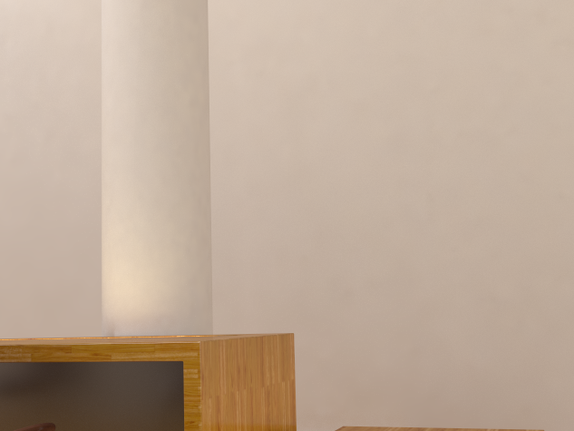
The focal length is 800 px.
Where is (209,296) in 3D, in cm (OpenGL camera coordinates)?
(-30, -31, -312)

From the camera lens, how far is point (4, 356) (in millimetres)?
2178

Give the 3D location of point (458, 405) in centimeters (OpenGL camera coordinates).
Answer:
(91, -100, -423)

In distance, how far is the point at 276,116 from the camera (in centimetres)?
474

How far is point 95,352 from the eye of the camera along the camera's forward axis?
6.86 feet

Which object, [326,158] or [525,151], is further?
[326,158]

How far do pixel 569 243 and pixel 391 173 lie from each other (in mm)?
1011

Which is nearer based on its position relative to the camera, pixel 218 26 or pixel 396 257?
pixel 396 257

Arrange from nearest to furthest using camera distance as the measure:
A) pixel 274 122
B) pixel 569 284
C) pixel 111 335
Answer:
pixel 111 335 < pixel 569 284 < pixel 274 122

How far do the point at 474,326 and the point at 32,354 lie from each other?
2.69 m

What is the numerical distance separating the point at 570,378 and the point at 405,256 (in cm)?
105

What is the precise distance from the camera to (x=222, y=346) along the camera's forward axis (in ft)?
6.99

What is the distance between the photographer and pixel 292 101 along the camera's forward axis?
15.5ft

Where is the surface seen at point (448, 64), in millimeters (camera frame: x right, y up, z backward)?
(891, 830, -4454)

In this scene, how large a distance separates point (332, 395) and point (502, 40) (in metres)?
2.15

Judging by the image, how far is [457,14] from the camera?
447 cm

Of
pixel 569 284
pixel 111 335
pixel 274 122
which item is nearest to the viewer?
pixel 111 335

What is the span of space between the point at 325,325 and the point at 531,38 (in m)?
1.92

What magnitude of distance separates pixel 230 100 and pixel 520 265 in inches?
76.3

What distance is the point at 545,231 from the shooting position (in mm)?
4190

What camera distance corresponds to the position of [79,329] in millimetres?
5001

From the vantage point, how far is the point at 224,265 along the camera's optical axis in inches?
187

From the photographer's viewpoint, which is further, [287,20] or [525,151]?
[287,20]
